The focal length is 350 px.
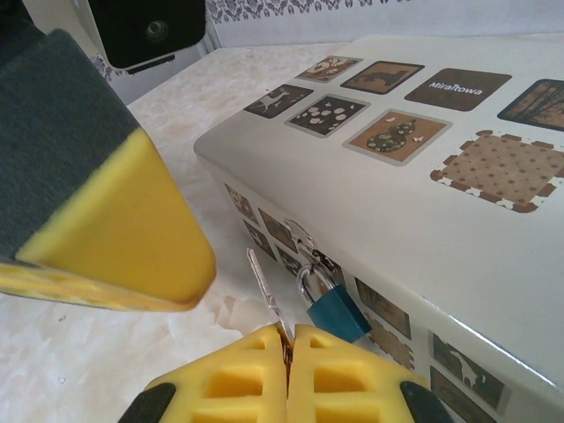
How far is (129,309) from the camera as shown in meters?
0.108

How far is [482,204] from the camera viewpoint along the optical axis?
0.121 m

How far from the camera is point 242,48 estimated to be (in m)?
0.670

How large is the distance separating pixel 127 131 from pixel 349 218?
89 millimetres

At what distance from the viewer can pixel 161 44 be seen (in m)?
0.135

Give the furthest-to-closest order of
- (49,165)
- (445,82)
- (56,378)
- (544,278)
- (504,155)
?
(56,378), (445,82), (504,155), (544,278), (49,165)

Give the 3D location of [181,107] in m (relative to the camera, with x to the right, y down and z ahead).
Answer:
(-0.157, -0.168, 0.536)

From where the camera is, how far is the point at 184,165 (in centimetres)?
39.3

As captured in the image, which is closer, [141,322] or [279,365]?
[279,365]

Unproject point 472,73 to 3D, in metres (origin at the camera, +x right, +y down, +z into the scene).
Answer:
(0.103, -0.077, 0.186)

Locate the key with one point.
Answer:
(263, 286)

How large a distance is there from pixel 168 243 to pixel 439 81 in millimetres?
180

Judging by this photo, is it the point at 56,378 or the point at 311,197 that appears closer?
the point at 311,197

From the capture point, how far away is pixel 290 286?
0.226 metres

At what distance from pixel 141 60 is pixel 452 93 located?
0.491ft

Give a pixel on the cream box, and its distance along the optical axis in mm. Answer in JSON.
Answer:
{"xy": [493, 256], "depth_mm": 106}

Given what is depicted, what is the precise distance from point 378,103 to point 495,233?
10.8cm

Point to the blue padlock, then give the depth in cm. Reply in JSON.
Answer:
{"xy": [333, 310], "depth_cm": 15.2}

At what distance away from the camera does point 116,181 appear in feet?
0.224

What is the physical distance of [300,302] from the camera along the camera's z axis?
0.216m
